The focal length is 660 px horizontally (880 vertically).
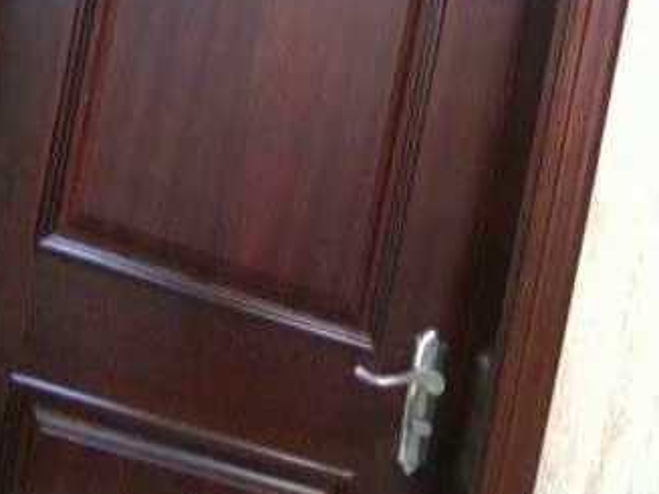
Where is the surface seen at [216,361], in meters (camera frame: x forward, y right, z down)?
(0.791, -0.136, 0.105)

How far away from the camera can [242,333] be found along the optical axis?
797 mm

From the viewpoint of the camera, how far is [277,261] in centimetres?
80.6

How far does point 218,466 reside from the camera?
788mm

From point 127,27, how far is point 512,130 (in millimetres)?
475

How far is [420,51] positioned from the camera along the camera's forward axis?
2.733 feet

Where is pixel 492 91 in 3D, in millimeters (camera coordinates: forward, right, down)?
(836, 204, -144)

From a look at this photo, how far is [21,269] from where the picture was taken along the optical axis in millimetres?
761

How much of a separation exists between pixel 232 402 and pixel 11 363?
0.852 feet

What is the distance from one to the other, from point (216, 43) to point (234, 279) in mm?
215

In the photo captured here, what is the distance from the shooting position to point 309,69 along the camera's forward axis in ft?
2.688

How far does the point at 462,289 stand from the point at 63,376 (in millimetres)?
491

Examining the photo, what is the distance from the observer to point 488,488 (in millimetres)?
738

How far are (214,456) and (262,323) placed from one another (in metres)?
0.135

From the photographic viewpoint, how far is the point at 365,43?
2.716ft

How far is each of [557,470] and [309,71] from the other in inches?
18.33

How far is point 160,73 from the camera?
2.616ft

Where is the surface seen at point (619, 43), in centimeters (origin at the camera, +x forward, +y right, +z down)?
(76.4, 33.1, -17.3)
